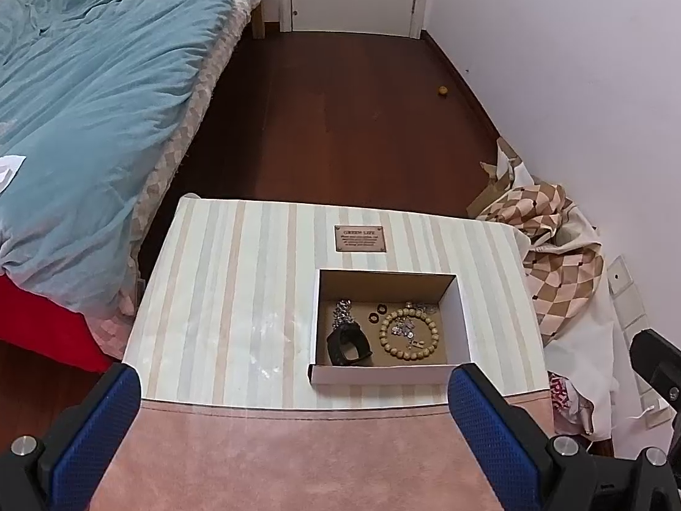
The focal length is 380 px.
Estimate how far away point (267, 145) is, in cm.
139.2
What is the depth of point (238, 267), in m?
0.524
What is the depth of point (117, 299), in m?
0.527
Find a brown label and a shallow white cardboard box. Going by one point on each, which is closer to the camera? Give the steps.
Brown label: at (361, 239), depth ~ 55.1 cm
Shallow white cardboard box: at (465, 319), depth ~ 39.4 cm
Comparison: 39.4 < 55.1
Closer to the camera: shallow white cardboard box
